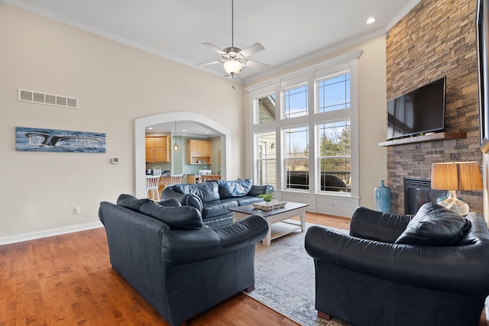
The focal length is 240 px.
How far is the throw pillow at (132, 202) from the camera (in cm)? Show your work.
Edges: (120, 194), (152, 201)
Real span ≈ 33.4 cm
Apparent span = √((152 − 120)² + (201 − 194)²) = 33 px
Distance = focal length × real span / apparent span = 240 × 33.4 / 33 = 242.9 cm
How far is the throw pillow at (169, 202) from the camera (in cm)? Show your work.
Edges: (157, 203), (180, 203)
Real span ≈ 23.5 cm
Apparent span = 180 − 157 = 23 px
Distance = focal length × real span / apparent span = 240 × 23.5 / 23 = 245.2 cm
